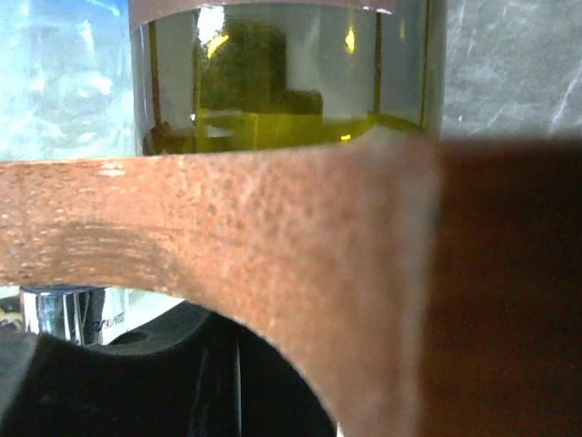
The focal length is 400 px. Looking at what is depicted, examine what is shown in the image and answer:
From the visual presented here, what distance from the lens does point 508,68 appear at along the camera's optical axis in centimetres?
23.3

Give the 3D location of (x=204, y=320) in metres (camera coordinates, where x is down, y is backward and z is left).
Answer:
(0.022, -0.087, 0.019)

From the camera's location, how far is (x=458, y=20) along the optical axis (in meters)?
0.24

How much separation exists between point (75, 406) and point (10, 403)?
0.01 m

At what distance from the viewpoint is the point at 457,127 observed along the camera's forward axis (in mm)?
247

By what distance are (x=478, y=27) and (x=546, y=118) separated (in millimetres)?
70

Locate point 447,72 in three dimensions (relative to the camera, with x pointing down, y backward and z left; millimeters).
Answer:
(-94, -247, -101)

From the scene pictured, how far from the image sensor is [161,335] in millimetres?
77

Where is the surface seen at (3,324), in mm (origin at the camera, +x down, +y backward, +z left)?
(83, -320, 225)

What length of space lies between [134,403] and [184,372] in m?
0.02

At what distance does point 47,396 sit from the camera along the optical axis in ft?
0.14

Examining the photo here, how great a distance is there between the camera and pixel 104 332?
13.8 centimetres

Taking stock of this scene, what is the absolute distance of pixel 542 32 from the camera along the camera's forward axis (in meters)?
0.22

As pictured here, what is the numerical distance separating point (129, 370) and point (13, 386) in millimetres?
16

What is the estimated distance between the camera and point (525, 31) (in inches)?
8.97

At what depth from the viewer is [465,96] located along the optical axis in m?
0.24
